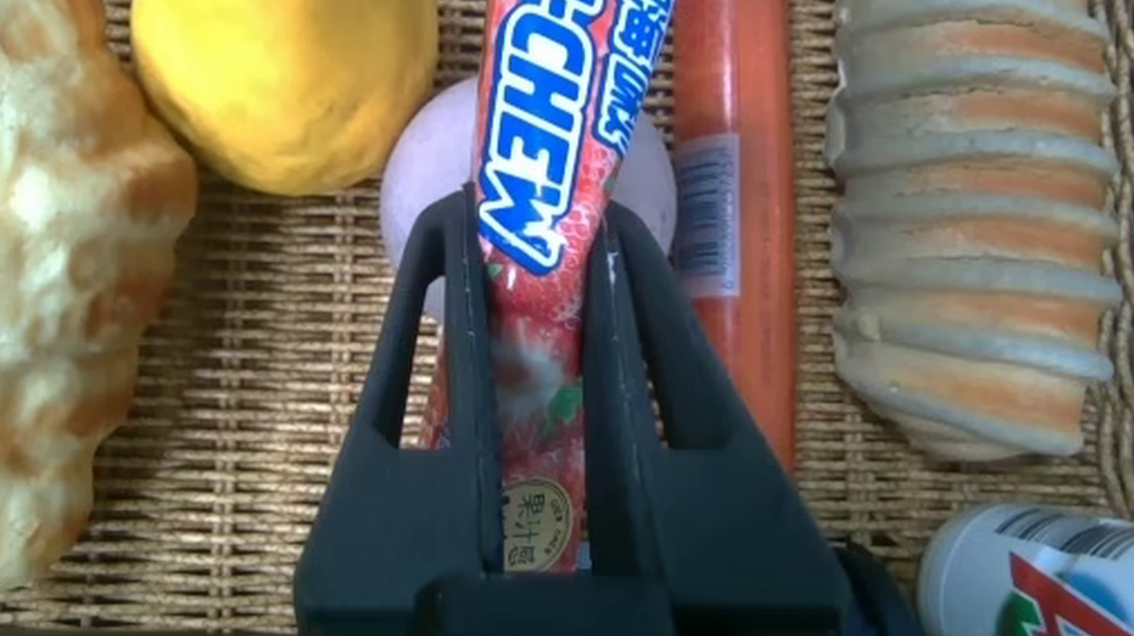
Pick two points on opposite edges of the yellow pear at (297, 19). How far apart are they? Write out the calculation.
True size: about 6.5 cm
Edges: (131, 19), (435, 19)
Apparent size = 435 - 131 = 304 px
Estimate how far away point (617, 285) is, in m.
0.10
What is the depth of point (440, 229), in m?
0.11
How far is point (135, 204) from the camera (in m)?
0.14
